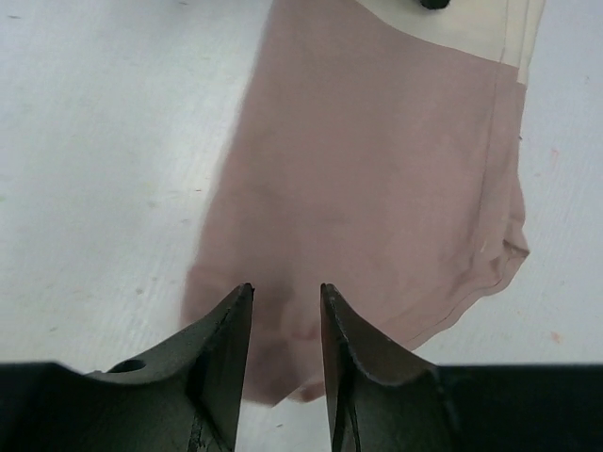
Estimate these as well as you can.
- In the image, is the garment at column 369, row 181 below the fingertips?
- No.
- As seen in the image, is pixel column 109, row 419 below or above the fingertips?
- Pixel column 109, row 419 appears below the fingertips in the image.
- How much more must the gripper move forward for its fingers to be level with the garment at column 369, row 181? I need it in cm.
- Around 7.4 cm forward.
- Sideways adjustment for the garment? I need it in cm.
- Looks like 4.3 cm to the right.
